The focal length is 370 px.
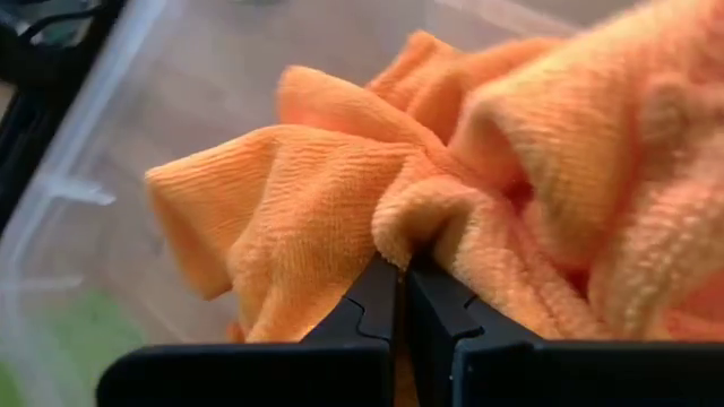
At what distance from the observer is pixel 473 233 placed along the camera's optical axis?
84 millimetres

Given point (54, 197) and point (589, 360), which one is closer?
point (589, 360)

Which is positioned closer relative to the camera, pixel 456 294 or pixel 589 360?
pixel 589 360

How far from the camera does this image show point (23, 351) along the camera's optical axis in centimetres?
32.3

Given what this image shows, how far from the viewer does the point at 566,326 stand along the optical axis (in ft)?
0.250

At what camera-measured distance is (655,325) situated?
71 mm

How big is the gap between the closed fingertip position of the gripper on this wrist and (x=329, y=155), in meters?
0.040

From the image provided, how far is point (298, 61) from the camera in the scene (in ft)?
0.945

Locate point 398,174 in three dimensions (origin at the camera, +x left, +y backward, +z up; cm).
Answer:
(-0.9, -10.2, 0.8)

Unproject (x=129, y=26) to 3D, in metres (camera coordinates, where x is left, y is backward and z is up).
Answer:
(0.236, -0.360, 0.177)

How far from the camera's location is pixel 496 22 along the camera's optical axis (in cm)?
23.6

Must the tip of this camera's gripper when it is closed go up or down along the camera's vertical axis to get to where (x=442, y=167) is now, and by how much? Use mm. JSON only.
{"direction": "up", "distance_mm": 29}

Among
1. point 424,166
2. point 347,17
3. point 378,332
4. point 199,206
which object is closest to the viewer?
point 378,332

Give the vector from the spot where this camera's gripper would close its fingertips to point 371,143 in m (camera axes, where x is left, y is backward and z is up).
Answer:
(0.009, 0.000, 0.037)

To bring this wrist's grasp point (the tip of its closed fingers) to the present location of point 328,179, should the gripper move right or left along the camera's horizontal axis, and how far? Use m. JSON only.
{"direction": "left", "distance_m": 0.022}

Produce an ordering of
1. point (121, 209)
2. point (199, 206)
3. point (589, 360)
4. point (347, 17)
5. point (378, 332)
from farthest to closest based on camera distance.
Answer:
point (121, 209), point (347, 17), point (199, 206), point (378, 332), point (589, 360)

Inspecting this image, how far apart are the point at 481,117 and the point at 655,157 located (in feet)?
0.121

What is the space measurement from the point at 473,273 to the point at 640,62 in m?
0.058

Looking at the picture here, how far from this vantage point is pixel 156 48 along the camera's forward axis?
34.8cm

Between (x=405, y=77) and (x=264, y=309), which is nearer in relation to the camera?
(x=264, y=309)

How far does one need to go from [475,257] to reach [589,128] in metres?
0.036

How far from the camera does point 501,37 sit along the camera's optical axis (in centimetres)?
23.3

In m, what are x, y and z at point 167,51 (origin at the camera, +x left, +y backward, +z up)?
(0.188, -0.342, 0.144)

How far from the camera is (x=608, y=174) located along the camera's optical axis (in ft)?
0.252

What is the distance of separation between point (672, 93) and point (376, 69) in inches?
8.27
